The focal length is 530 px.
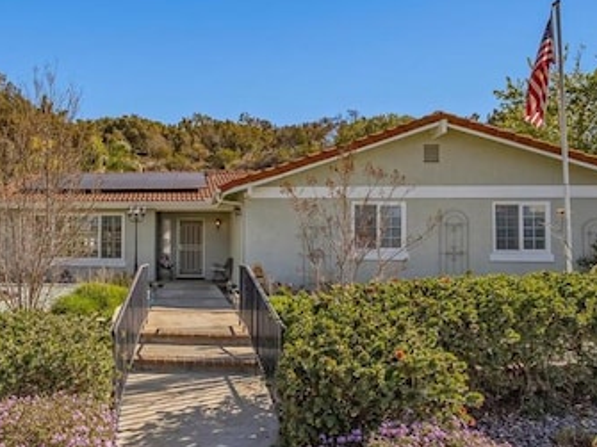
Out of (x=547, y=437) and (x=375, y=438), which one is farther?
(x=547, y=437)

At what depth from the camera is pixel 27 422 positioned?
332 centimetres

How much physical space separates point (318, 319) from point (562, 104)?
10.5 m

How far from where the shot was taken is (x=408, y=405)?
3989 millimetres

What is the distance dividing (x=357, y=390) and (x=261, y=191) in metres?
10.5

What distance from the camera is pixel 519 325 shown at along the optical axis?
532 cm

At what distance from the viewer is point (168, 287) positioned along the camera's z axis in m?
16.1

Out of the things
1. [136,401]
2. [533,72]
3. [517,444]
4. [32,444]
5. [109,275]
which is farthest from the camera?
[109,275]

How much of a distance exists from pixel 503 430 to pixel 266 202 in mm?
9695

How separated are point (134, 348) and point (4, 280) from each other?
9.03ft

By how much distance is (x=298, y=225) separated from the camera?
46.5 ft

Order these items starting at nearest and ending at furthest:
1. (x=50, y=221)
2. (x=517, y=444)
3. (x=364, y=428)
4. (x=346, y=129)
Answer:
(x=364, y=428) < (x=517, y=444) < (x=50, y=221) < (x=346, y=129)

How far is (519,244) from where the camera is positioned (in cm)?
1530

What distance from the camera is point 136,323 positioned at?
7.03 meters

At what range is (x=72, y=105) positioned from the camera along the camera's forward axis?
8588mm

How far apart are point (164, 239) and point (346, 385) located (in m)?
15.4

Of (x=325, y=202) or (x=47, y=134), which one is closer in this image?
(x=47, y=134)

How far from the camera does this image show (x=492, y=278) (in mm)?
6331

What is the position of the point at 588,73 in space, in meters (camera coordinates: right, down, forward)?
(15.03, -7.96, 32.08)

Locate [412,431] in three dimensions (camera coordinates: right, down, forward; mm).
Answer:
(740, 1421, 3784)

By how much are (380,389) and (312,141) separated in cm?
3413

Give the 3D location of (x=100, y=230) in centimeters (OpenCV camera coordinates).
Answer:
(-692, 24, 1750)

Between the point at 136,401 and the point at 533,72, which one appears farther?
the point at 533,72
